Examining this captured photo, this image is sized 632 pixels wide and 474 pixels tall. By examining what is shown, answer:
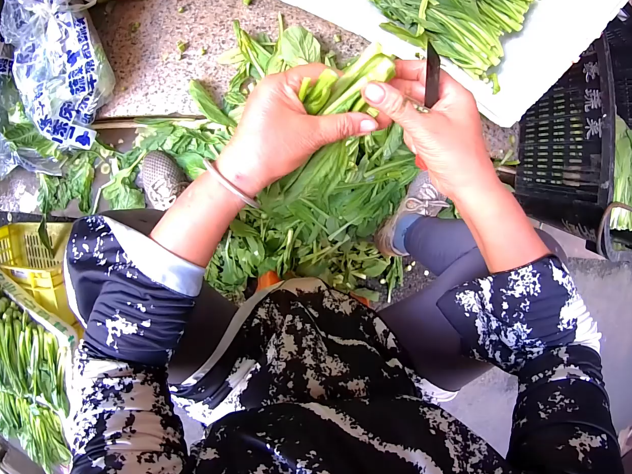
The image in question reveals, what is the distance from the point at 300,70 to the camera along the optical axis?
209mm

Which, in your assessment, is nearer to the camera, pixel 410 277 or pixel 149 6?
pixel 149 6

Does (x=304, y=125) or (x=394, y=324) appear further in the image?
(x=394, y=324)

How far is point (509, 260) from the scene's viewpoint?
224 mm

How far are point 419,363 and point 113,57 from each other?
77.3 centimetres

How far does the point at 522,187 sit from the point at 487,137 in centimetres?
13.7

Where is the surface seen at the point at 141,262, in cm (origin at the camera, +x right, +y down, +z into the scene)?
(-13.3, 1.9, 21.2)

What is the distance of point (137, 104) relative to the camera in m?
0.492

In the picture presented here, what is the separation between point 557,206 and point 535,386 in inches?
16.41

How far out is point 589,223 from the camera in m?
0.379

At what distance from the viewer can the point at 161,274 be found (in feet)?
0.699

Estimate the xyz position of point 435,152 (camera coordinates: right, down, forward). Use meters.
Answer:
(0.086, -0.061, 0.208)

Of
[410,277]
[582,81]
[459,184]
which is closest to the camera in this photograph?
[459,184]

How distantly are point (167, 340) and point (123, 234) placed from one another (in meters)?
0.095

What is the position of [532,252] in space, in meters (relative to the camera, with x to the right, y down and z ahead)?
(0.184, 0.014, 0.219)

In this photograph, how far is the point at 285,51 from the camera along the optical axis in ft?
1.542

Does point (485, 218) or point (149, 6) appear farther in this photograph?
point (149, 6)

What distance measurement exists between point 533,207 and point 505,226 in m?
0.462

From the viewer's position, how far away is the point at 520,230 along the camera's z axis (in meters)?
0.216

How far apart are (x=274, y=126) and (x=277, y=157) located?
0.074 ft

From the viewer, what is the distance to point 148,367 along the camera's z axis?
226mm

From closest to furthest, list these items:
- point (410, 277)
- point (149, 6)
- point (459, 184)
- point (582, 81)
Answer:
1. point (459, 184)
2. point (582, 81)
3. point (149, 6)
4. point (410, 277)

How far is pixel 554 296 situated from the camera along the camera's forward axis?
213mm
